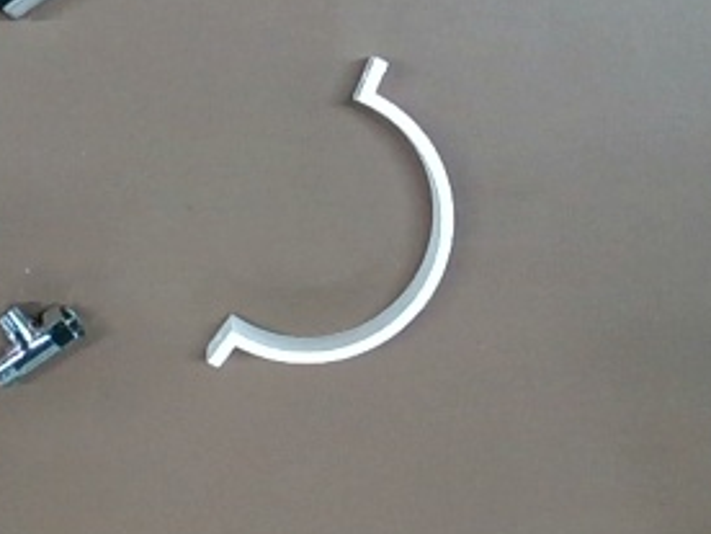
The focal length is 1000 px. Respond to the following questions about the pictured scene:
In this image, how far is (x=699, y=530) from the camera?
0.647 m

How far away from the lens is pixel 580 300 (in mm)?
605

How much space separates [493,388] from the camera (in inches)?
24.04

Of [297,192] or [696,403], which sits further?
[696,403]

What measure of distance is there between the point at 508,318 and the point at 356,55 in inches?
6.97

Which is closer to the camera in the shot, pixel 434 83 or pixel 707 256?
pixel 434 83

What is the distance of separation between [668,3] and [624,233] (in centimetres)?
13.0

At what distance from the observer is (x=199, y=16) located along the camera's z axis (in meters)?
0.542

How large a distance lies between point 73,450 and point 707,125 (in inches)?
16.23

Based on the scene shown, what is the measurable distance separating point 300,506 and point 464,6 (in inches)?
12.15

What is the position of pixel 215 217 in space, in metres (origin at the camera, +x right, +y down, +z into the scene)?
(-0.081, -0.028, 0.567)

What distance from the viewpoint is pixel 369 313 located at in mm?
591

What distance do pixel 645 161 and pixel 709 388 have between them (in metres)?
0.143

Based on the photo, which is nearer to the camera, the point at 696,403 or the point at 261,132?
the point at 261,132

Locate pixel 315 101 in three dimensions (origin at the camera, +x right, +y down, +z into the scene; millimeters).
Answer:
(-23, -93, 560)

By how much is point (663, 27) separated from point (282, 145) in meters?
0.221

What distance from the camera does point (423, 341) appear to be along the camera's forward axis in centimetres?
59.9

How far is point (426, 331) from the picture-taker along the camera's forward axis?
1.961 feet

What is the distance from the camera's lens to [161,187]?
0.560 m

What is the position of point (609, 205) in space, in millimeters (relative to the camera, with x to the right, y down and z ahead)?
(143, -36, 595)

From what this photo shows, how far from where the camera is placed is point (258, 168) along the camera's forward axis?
564mm
